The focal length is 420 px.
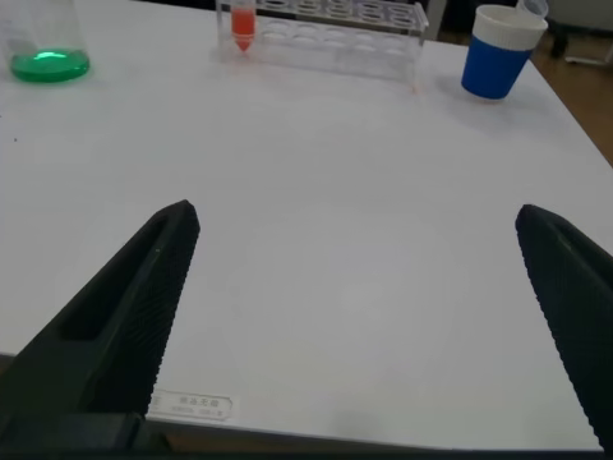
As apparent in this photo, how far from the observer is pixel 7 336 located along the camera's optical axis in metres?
0.237

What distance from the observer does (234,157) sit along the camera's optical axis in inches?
14.66

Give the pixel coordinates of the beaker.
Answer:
[46, 46]

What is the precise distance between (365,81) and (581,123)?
2083 millimetres

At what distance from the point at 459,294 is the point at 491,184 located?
14.4cm

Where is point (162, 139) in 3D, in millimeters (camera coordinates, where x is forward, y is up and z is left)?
(384, 82, 130)

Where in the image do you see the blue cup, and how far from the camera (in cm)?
(502, 51), 44.4 cm

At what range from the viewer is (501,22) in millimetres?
427

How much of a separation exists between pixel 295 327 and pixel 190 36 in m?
0.457

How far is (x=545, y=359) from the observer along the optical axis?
0.826ft

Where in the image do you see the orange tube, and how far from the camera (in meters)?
(242, 23), 0.484 meters

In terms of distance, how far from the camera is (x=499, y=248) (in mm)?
318

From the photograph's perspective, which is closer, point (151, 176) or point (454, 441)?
point (454, 441)

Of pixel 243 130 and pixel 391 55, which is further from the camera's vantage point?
pixel 391 55

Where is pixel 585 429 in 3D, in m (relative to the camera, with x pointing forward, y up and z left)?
(0.221, -0.112, -0.156)

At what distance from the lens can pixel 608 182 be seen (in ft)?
1.300

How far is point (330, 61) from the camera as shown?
52.4 centimetres

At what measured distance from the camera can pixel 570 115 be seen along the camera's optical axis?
0.488m

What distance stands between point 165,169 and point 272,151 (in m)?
0.095

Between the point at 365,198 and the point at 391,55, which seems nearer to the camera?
the point at 365,198
